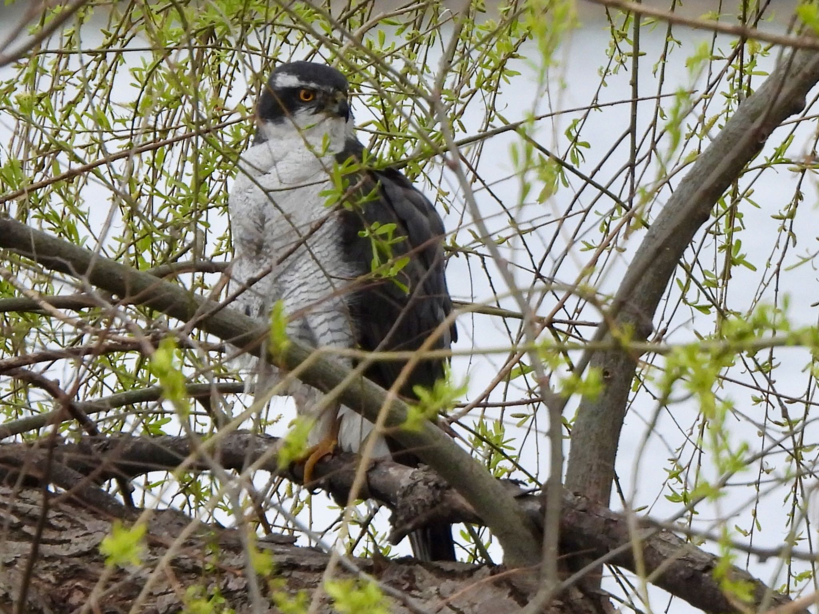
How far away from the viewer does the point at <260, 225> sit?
146 centimetres
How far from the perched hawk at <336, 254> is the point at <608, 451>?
40 centimetres
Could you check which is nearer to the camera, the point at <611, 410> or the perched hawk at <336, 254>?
the point at <611, 410>
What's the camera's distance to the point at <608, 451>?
118 centimetres
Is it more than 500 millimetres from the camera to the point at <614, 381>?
yes
